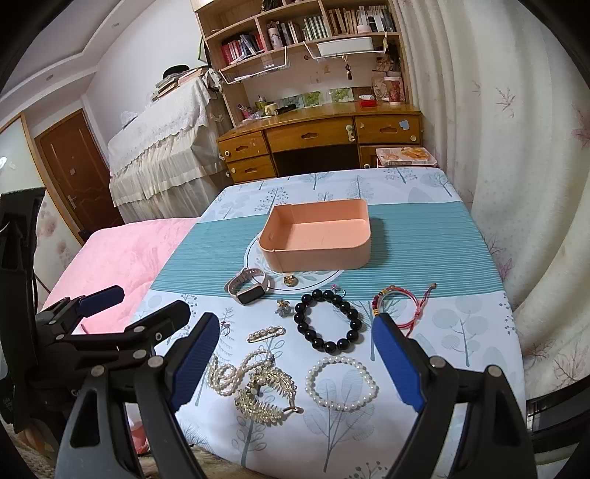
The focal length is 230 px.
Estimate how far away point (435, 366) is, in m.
0.068
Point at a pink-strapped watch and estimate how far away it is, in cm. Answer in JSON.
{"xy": [244, 296], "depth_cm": 32.8}
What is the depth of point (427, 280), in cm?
28.1
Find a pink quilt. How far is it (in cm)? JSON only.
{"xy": [128, 257], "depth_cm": 84.0}
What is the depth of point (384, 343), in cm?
10.0
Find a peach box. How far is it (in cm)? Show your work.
Location: (322, 235)
Opposite edges: (258, 240), (370, 233)
Span in pixels = √((370 - 258)² + (240 - 233)²) = 112 px
True span ≈ 19.4 cm
Distance = focal length · true span / span in pixels = 230 · 19.4 / 112 = 39.8 cm
